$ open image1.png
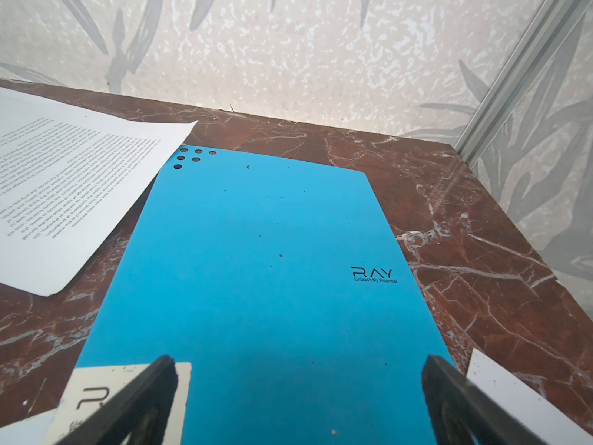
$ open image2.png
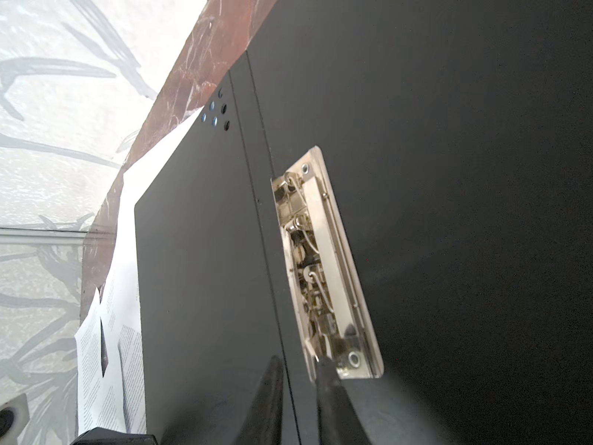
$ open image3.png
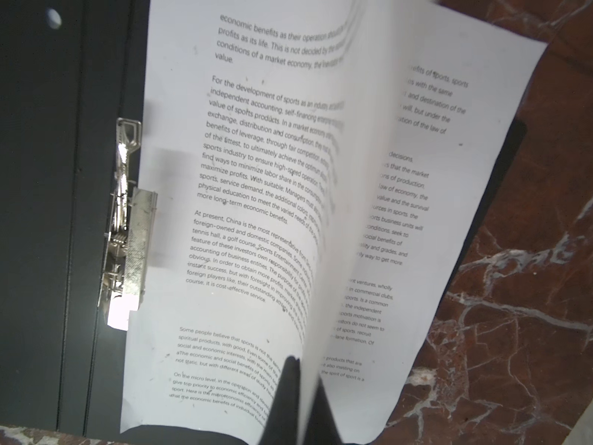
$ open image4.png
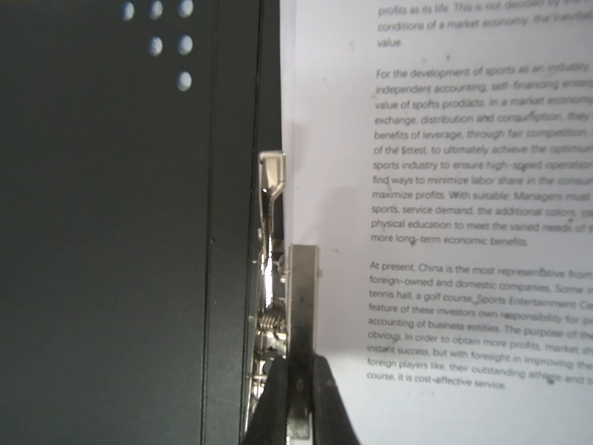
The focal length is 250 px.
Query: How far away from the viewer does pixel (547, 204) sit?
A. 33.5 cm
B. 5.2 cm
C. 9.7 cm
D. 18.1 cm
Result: C. 9.7 cm
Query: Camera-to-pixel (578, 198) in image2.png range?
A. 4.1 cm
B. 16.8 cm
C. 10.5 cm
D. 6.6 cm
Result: D. 6.6 cm
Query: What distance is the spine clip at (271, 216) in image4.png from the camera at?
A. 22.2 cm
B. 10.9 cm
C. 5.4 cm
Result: B. 10.9 cm
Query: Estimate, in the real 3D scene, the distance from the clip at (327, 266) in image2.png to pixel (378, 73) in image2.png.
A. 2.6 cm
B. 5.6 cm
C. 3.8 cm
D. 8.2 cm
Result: D. 8.2 cm
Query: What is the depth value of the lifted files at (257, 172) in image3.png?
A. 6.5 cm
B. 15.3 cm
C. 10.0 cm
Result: B. 15.3 cm
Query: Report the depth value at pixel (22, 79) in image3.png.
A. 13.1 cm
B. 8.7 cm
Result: A. 13.1 cm
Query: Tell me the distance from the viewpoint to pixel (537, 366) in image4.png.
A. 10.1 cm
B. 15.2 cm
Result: A. 10.1 cm
